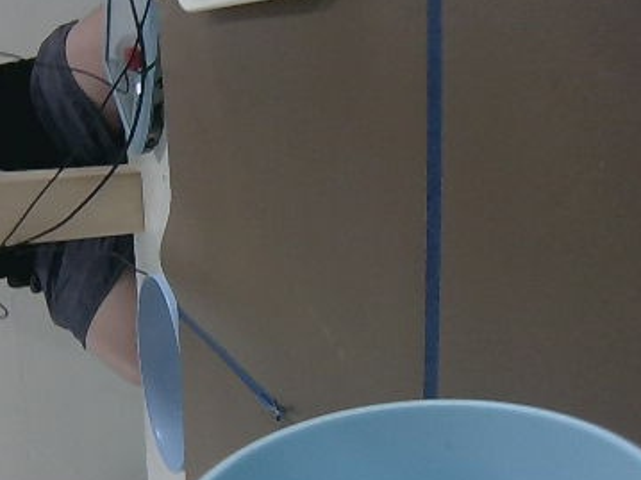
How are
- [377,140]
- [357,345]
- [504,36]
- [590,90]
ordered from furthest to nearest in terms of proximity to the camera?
[357,345] → [377,140] → [504,36] → [590,90]

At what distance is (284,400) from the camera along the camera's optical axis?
0.481 metres

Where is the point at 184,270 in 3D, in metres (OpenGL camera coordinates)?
(-0.105, -0.024, -0.654)

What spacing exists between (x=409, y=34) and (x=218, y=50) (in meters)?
0.237

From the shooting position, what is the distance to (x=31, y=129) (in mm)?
1494

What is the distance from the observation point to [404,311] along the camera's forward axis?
13.42 inches

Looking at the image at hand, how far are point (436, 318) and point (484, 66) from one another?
0.325 feet

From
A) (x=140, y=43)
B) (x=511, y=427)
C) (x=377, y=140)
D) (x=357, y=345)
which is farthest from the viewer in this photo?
(x=140, y=43)

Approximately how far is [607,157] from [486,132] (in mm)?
57

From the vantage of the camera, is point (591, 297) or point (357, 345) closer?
point (591, 297)

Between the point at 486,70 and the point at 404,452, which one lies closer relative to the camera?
the point at 404,452

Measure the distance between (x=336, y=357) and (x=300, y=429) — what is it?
23.1 centimetres

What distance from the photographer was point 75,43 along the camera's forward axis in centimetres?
138.1

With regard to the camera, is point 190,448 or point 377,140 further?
point 190,448

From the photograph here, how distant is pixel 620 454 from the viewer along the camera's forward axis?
15.2cm

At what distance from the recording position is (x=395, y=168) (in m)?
0.335

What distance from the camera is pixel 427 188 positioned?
31.5 centimetres

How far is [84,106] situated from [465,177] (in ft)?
4.007

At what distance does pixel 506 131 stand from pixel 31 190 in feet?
3.465

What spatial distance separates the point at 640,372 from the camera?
222 millimetres

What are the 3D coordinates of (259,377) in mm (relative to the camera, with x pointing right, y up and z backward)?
(-38, -86, -521)

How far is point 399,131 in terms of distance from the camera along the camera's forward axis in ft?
1.083

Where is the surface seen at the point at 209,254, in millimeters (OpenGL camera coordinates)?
(-77, -10, -589)
